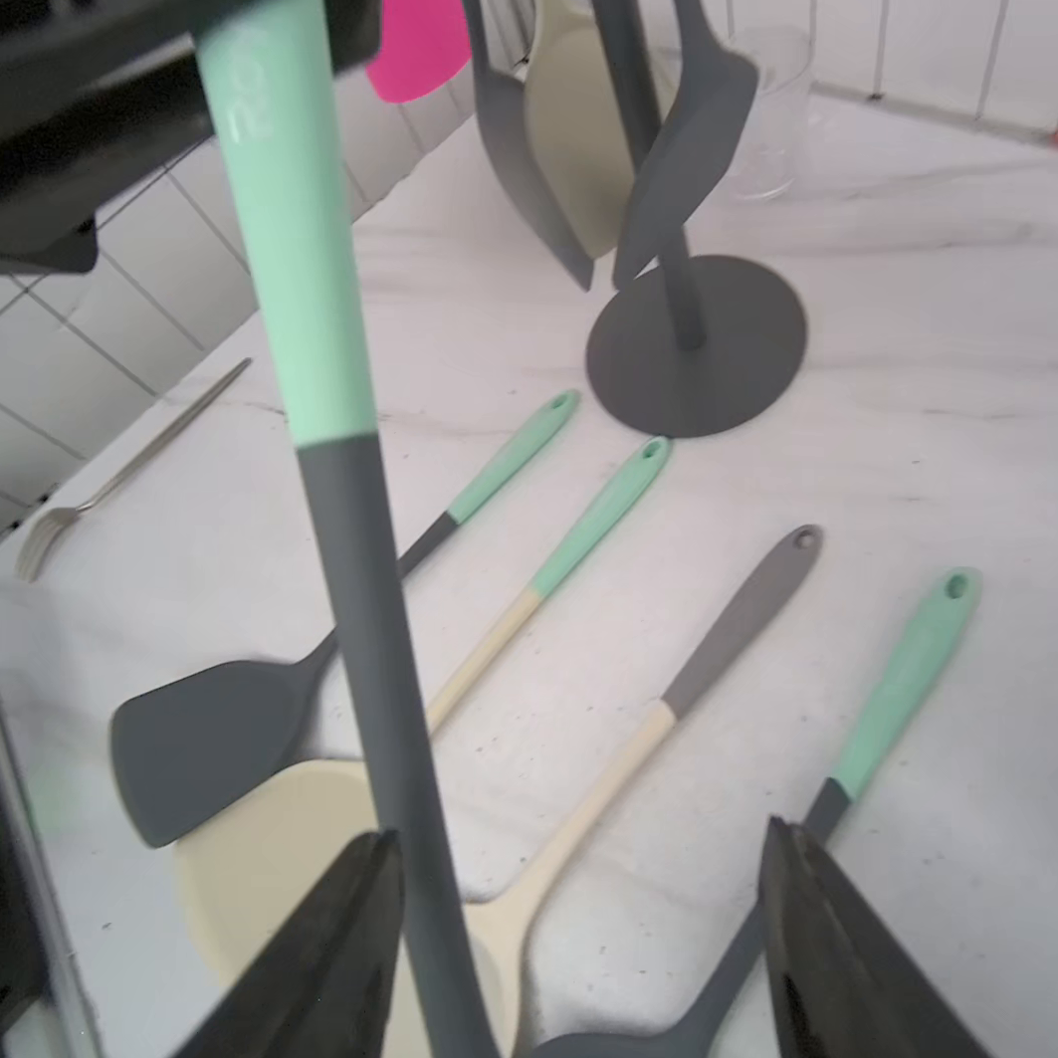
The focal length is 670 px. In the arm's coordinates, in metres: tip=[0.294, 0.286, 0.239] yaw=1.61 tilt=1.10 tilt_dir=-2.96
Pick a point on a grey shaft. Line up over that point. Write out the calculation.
Grey shaft: pixel (369, 612)
Where the gripper would land: (725, 947)
Offset right in the image: about -0.027 m
Offset up in the image: about 0.030 m
Image right, in the arm's axes = (cos(yaw), sin(yaw)) = (cos(1.61), sin(1.61)) = (-0.039, 0.999)
Image up, in the arm's axes = (-sin(yaw), cos(yaw)) = (-0.999, -0.039)
Move = offset right * image right + offset up * image up = -0.027 * (-0.039, 0.999) + 0.030 * (-0.999, -0.039) = (-0.029, -0.028) m
New position = tip + move = (0.294, 0.286) + (-0.029, -0.028) = (0.265, 0.258) m
Distance to move = sqrt((-0.029)^2 + (-0.028)^2) = 0.040 m
Already lined up (within 0.02 m)? 0.040 >= 0.02, so no
